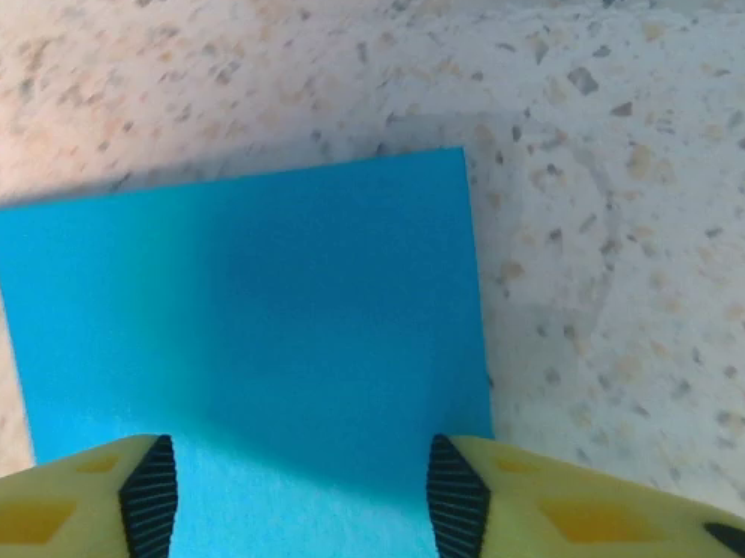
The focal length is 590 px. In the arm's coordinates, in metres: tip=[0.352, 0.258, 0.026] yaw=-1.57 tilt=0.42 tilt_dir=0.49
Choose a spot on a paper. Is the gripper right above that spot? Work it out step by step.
Paper: at (247, 316)
Where the gripper would land: (319, 427)
Offset right in the picture ~ -0.014 m
Offset up in the picture ~ 0.020 m
Picture right, in the arm's axes = (cos(yaw), sin(yaw)) = (cos(-1.57), sin(-1.57)) = (0.001, -1.000)
Picture up, in the arm's axes = (-sin(yaw), cos(yaw)) = (1.000, 0.001)
Move = offset right * picture right + offset up * picture up = -0.014 * (0.001, -1.000) + 0.020 * (1.000, 0.001) = (0.020, 0.014) m
Goal = tip + move = (0.352, 0.258) + (0.020, 0.014) = (0.372, 0.272) m
Length of the move = sqrt(0.020**2 + 0.014**2) = 0.024 m
Lined up (within 0.02 m)? 0.024 >= 0.02, so no
